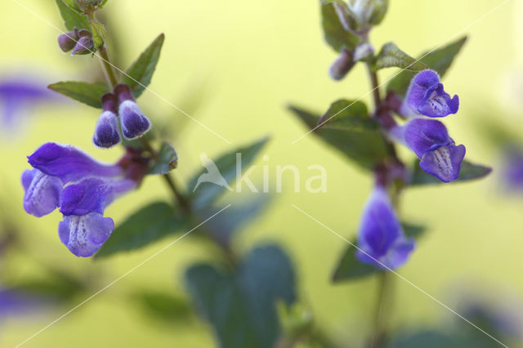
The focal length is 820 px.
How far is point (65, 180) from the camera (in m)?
0.147
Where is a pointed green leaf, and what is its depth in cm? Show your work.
Position in the image: (349, 140)
Opposite edges: (289, 108), (386, 157)
Span in the image = sqrt((386 - 289)^2 + (157 - 108)^2) = 109 px
True span: about 2.2 cm
Depth = focal length * true span / span in the image = 820 * 2.2 / 109 = 16.6 cm
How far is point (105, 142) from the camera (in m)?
0.138
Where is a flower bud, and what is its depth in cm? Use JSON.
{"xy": [131, 113], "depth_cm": 13.9}
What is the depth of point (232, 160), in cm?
16.3
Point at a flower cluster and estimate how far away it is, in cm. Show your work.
Position in the image: (78, 192)
Opposite edges: (22, 179), (133, 189)
Span in the image = sqrt((133 - 22)^2 + (189 - 179)^2) = 111 px
True span: about 2.0 cm
Depth = focal length * true span / span in the image = 820 * 2.0 / 111 = 14.8 cm
